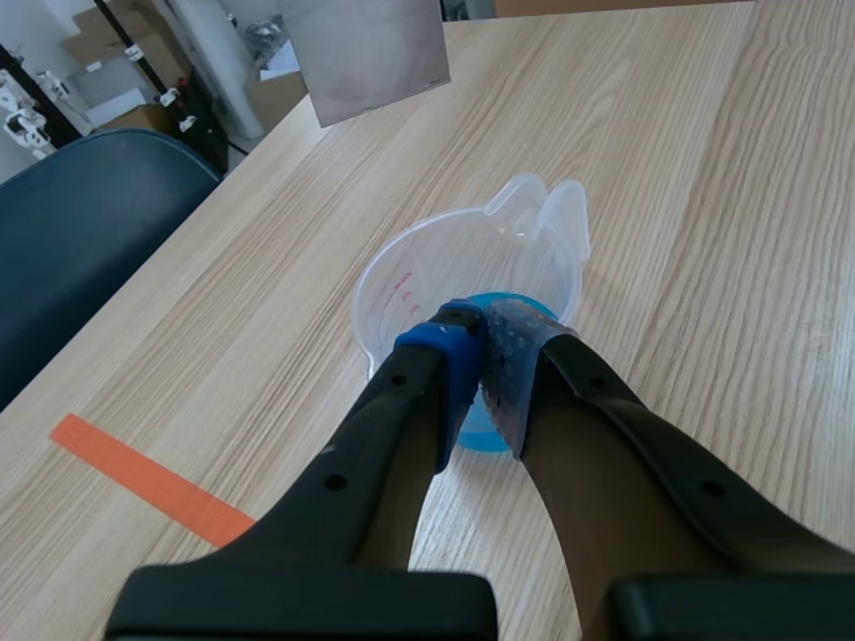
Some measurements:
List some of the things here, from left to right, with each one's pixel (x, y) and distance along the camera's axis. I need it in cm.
- dark blue chair: [79, 222], 46.8 cm
- cardboard box: [98, 42], 188.6 cm
- cardboard box: [110, 110], 184.5 cm
- cardboard box: [150, 116], 177.5 cm
- orange tape strip: [186, 502], 28.4 cm
- cardboard box: [271, 99], 196.9 cm
- clear plastic measuring cup: [531, 242], 23.2 cm

